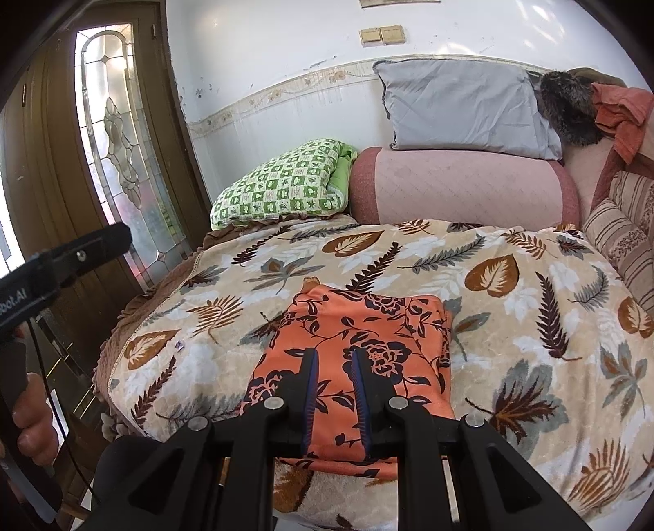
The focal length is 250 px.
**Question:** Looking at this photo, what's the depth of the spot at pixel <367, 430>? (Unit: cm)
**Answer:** 7.1 centimetres

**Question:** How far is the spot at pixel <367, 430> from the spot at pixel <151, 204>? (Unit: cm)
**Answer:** 126.4 centimetres

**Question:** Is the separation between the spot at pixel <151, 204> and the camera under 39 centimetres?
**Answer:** no

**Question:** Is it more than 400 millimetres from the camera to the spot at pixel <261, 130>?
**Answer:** yes

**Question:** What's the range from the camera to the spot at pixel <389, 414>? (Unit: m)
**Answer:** 0.074 metres

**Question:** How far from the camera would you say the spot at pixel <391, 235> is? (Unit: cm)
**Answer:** 64.3 centimetres

